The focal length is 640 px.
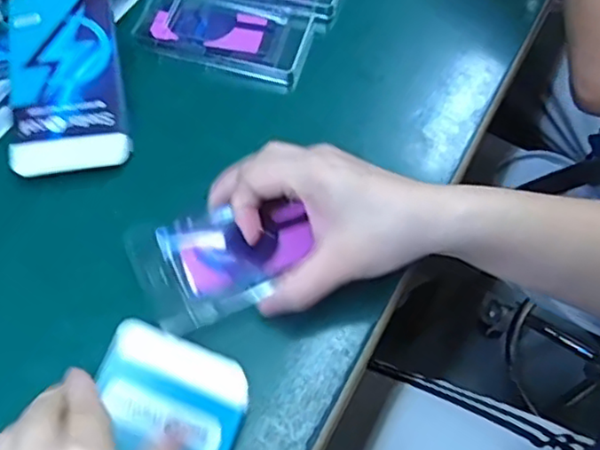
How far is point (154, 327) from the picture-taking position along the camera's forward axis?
347mm

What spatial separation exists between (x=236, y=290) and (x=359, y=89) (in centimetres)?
19.9

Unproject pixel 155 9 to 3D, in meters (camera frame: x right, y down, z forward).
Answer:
(-0.113, -0.168, 0.498)

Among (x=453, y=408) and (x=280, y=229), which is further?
(x=453, y=408)

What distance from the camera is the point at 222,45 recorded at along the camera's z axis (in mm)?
484

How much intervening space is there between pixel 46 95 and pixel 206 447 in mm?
268

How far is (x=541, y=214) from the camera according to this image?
1.194 feet

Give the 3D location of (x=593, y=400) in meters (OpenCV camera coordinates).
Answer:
(0.428, 0.259, 0.962)

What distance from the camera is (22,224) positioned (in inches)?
15.61

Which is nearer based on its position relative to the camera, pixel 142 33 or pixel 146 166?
pixel 146 166

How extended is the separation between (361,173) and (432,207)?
0.043 m

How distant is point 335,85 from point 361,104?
0.101 feet

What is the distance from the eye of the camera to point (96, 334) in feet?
1.160

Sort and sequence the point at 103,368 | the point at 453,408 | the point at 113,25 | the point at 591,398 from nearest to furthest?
the point at 103,368 → the point at 113,25 → the point at 453,408 → the point at 591,398

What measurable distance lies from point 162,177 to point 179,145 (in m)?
0.030

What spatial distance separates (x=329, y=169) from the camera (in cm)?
35.4

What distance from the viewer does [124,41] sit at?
0.479 meters

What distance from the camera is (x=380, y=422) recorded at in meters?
0.539

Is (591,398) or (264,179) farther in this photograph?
(591,398)

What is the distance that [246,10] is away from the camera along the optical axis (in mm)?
508

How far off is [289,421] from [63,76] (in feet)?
0.928

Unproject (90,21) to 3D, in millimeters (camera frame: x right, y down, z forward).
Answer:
(-154, -148, 462)

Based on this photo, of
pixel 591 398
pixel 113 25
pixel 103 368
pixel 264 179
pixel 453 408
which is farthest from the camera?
pixel 591 398
